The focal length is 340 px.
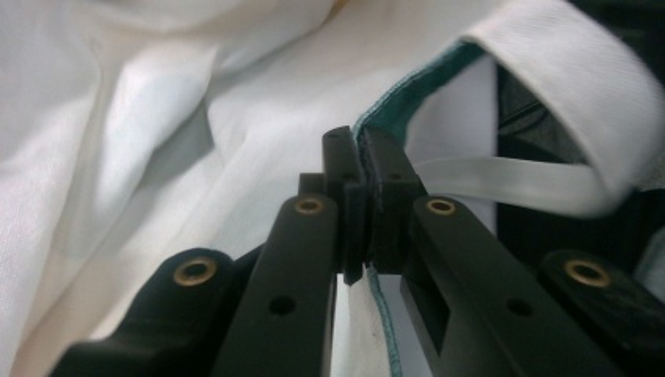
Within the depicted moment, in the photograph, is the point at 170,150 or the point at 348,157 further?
the point at 170,150

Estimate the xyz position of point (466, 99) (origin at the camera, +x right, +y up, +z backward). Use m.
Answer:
(0.089, 0.059, -0.226)

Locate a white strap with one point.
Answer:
[541, 178]

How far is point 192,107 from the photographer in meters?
0.20

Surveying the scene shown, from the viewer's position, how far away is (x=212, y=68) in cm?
20.0

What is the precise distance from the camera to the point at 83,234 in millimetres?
170

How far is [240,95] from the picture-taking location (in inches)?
8.03

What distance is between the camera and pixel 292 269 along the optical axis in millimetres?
61

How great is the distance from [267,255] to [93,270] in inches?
5.98

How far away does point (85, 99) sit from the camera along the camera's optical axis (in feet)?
0.62

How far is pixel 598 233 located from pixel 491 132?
0.447 ft

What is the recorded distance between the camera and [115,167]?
17.8 centimetres

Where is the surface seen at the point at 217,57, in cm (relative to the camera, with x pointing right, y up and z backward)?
(-6.9, 7.8, -20.1)

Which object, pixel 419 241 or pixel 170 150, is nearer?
pixel 419 241

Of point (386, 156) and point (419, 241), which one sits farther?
point (386, 156)

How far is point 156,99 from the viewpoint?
190 mm

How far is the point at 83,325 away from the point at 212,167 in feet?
0.32

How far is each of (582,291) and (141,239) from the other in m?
0.19
